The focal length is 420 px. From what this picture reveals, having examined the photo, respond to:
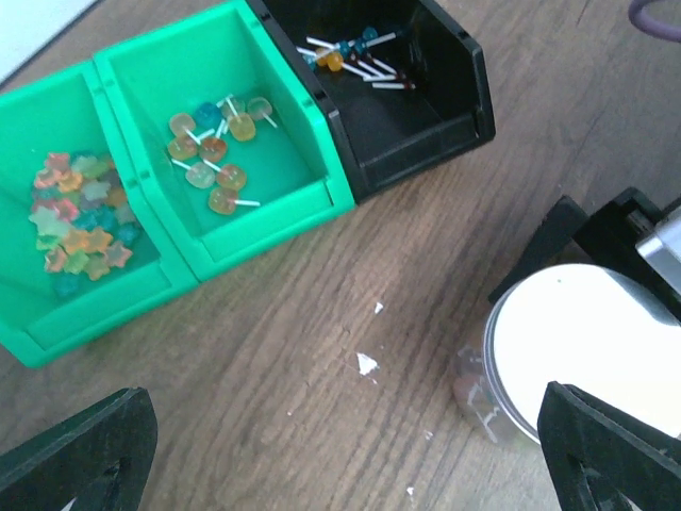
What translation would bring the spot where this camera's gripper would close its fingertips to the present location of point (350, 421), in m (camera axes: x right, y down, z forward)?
(0.003, 0.070, 0.175)

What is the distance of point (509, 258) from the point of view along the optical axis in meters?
0.31

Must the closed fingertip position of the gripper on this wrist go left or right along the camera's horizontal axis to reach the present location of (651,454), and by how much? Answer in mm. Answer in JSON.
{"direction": "right", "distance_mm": 46}

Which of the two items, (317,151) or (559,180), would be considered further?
(559,180)

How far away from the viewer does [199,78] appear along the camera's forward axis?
346mm

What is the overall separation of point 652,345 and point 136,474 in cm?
20.4

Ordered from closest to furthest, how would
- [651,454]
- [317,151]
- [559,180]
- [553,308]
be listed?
[651,454], [553,308], [317,151], [559,180]

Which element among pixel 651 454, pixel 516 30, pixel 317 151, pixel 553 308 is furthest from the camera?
pixel 516 30

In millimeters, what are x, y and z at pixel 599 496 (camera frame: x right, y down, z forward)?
(49, 46, 79)

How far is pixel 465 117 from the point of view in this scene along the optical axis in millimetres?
302

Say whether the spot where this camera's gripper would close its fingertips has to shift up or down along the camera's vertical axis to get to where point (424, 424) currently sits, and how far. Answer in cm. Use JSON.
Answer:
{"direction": "down", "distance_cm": 7.1}

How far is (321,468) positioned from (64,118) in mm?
320

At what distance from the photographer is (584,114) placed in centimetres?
35.2

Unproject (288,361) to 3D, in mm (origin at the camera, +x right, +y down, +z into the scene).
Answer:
(-39, 70, 288)

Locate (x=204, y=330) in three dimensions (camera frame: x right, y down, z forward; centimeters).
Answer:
(-10.1, 5.1, 29.9)

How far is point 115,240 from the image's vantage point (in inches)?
12.83

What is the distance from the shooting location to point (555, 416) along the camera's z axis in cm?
8.9

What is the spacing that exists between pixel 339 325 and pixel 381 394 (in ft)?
0.18

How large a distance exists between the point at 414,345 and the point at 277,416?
103mm

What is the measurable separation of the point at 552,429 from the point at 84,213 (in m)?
0.36

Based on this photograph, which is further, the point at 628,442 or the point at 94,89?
the point at 94,89

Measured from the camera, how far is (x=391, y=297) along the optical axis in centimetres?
30.1

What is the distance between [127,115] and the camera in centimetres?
27.6

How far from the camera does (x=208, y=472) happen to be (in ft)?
0.86

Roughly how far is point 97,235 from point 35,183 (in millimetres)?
76

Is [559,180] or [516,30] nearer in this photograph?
[559,180]

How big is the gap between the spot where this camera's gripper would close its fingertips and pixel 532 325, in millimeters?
123
